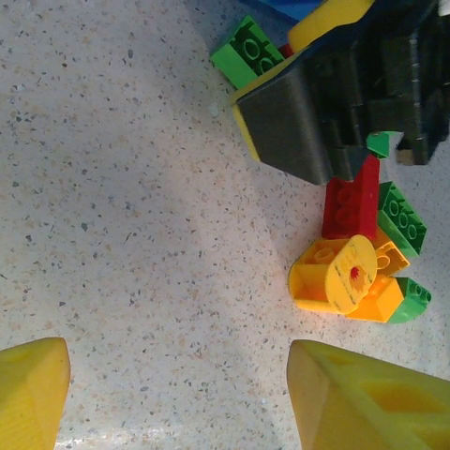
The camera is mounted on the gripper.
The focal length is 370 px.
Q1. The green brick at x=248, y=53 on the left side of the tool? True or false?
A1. false

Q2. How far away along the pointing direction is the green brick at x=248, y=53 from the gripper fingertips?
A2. ~0.198 m

